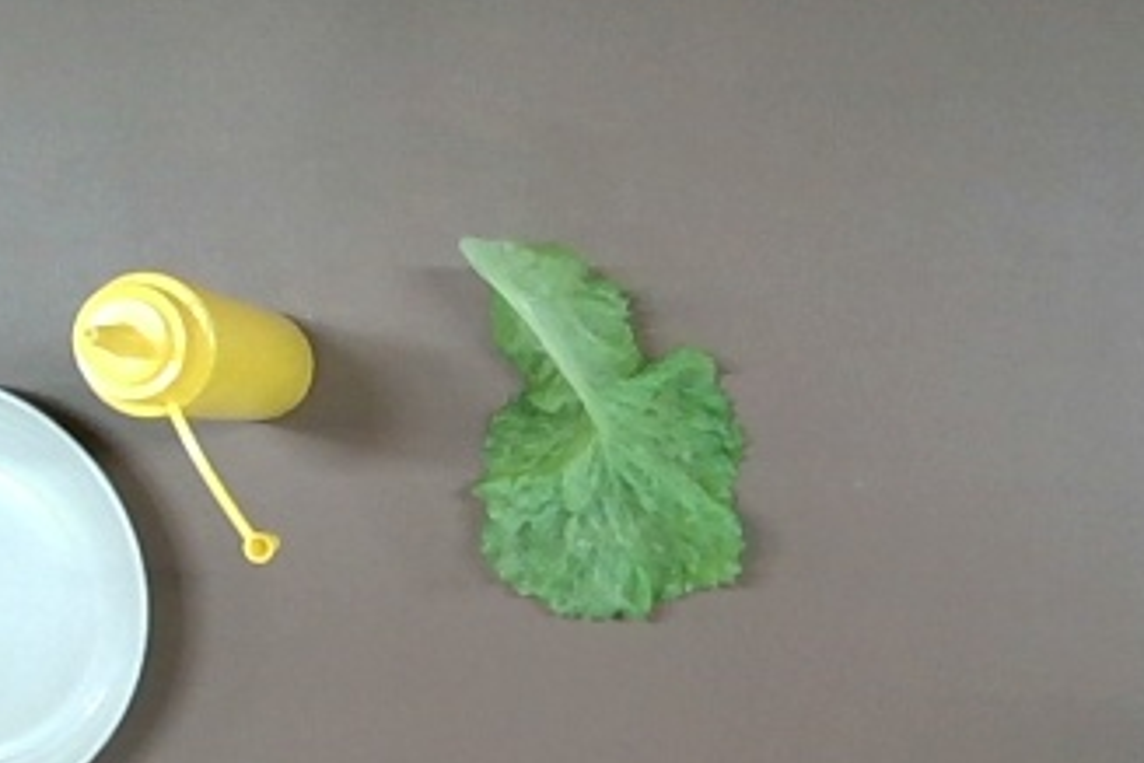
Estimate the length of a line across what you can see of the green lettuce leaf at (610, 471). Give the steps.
Physical span ≈ 14.2 cm
Opposite edges: (599, 274), (619, 616)
Span in the image = √((619 − 599)² + (616 − 274)²) = 343 px
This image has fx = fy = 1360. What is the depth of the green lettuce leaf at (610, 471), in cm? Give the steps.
Distance from the camera = focal length × physical span / span in the image = 1360 × 14.2 / 343 = 56.3 cm
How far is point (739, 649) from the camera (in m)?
0.584
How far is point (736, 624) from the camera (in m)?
0.583
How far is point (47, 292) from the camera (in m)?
0.588
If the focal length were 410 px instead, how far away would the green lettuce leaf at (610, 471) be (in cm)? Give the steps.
Distance from the camera = focal length × physical span / span in the image = 410 × 14.2 / 343 = 17.0 cm
